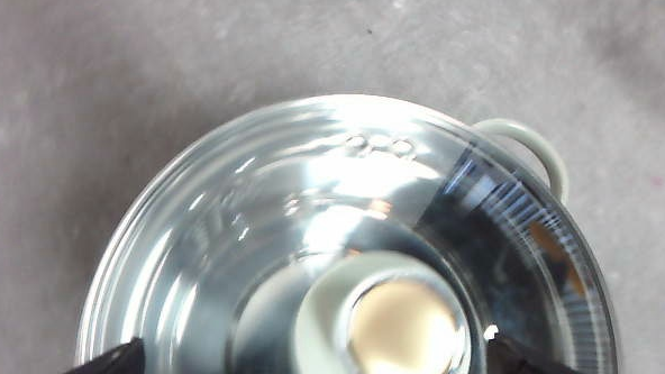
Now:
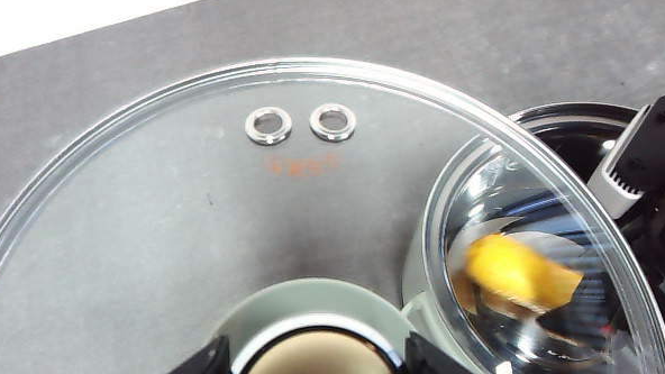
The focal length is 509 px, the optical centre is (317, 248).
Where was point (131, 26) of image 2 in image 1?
out of view
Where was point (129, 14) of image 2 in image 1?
out of view
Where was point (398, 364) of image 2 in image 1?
moved
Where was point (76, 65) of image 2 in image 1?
out of view
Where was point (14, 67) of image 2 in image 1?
out of view
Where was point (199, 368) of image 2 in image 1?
on the gripper
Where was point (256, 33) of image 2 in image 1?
out of view
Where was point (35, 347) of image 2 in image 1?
out of view
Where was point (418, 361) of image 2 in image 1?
on the gripper
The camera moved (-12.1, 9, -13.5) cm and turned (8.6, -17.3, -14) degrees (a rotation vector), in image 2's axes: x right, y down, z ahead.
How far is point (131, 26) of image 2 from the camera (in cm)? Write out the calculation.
Match in image 1: out of view, so can't triangulate
Depth by eye ≈ 65.5 cm
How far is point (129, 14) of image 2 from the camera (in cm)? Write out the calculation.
Match in image 1: out of view, so can't triangulate
Depth by eye ≈ 64.5 cm
